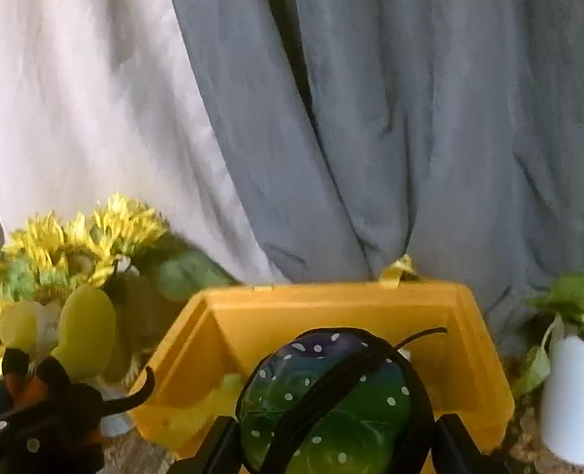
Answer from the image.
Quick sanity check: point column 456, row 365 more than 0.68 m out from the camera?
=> no
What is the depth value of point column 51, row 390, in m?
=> 0.107 m
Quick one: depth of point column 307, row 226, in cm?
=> 42.4 cm
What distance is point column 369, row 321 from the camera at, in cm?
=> 39.4 cm
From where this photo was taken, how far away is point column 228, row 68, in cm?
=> 36.7 cm
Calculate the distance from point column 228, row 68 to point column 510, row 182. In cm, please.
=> 29.8 cm
